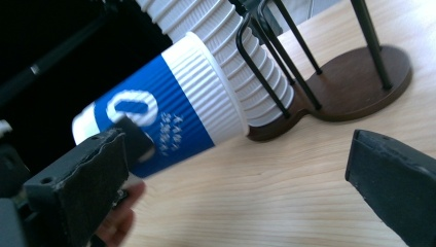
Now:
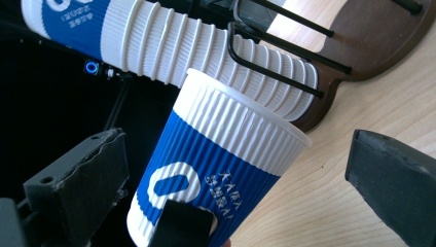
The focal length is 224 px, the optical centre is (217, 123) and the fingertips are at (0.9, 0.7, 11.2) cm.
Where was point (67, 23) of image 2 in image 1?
out of view
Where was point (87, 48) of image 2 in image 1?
out of view
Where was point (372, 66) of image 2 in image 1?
[337, 112]
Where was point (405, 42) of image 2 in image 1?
[368, 106]
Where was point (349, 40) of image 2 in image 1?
[330, 84]
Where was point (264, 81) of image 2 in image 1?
[250, 80]
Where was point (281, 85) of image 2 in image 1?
[261, 91]
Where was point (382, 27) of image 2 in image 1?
[358, 86]
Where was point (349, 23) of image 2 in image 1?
[336, 71]
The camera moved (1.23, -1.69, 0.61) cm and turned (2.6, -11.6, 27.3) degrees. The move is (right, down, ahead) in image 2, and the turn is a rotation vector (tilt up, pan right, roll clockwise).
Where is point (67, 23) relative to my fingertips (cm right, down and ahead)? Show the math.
In image 1: out of view, so can't triangulate
Estimated depth ≈ 20.1 cm
Right of the camera ≈ -13.6 cm
Down from the camera ≈ -9.1 cm
From the fingertips = (right, down, depth) - fingertips = (-13.6, -9.1, 20.1) - (0.9, 0.7, 11.2) = (-14.5, -9.8, 8.9) cm
If I closed now, would that point be between the fingertips? no
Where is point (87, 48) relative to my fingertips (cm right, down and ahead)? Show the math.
In image 1: out of view, so can't triangulate
Estimated depth ≈ 21.6 cm
Right of the camera = (x - centre x) · depth / focal length = (87 - 217) · 21.6 / 224 = -12.5 cm
Down from the camera = (y - centre y) · depth / focal length = (48 - 123) · 21.6 / 224 = -7.2 cm
From the fingertips = (right, down, depth) - fingertips = (-12.5, -7.2, 21.6) - (0.9, 0.7, 11.2) = (-13.4, -7.9, 10.4) cm
If I closed now, would that point be between the fingertips? no
